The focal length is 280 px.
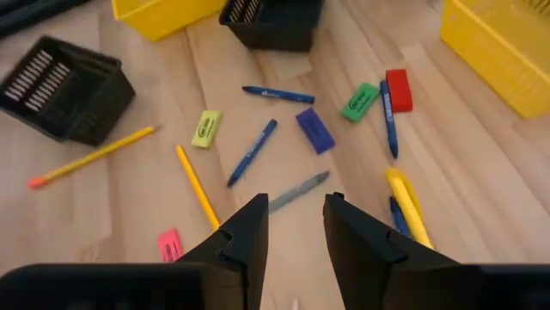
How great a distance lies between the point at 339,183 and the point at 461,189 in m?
0.108

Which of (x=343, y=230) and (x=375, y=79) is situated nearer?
(x=343, y=230)

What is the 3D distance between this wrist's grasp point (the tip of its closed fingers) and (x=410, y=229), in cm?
17.6

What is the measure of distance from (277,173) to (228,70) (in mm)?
156

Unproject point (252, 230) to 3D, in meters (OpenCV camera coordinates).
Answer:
(-0.005, 0.019, 0.074)

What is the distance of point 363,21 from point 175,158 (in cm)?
28.0

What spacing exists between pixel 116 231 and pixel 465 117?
0.380m

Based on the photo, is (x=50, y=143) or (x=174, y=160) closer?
(x=174, y=160)

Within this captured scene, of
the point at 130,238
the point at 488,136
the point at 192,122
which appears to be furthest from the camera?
the point at 192,122

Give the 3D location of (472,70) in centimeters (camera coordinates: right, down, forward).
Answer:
(20.8, -9.1, 28.9)

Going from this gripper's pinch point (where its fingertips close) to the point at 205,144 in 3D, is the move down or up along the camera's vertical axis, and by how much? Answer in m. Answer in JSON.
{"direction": "up", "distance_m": 0.033}

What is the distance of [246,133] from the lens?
31.5 centimetres

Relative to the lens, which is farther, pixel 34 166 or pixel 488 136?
pixel 34 166

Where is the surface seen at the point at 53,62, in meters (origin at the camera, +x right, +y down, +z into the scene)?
(-0.307, -0.133, 0.388)

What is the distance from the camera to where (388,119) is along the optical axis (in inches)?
11.09

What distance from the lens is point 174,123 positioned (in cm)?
34.2

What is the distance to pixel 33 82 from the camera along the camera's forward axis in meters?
0.374

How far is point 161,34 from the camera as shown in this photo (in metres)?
0.397

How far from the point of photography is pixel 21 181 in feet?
1.173

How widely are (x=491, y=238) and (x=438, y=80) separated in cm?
16.0

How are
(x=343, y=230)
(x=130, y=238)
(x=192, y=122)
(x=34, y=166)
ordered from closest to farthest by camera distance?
(x=343, y=230)
(x=130, y=238)
(x=192, y=122)
(x=34, y=166)

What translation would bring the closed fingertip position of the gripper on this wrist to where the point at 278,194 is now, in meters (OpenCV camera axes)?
(-0.004, 0.018, 0.172)

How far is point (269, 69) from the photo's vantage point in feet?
1.123

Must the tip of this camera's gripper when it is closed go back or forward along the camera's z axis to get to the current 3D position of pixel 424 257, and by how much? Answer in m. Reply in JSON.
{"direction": "back", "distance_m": 0.049}

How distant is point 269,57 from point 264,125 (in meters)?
0.096

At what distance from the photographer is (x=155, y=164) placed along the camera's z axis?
0.324 m

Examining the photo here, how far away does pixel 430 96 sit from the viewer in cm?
28.8
